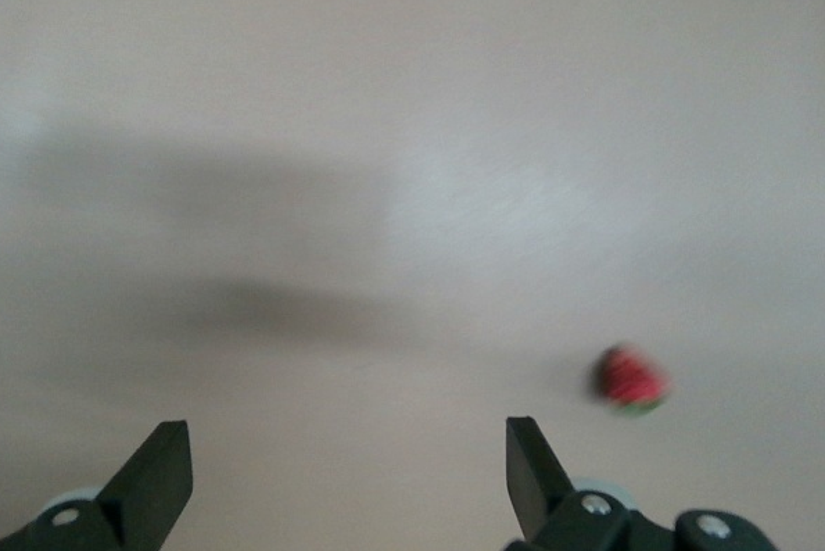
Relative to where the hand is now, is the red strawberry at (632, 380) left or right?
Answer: Right.
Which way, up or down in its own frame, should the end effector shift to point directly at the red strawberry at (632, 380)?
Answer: Down.
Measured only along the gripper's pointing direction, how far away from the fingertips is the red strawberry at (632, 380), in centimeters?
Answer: 13.3cm.
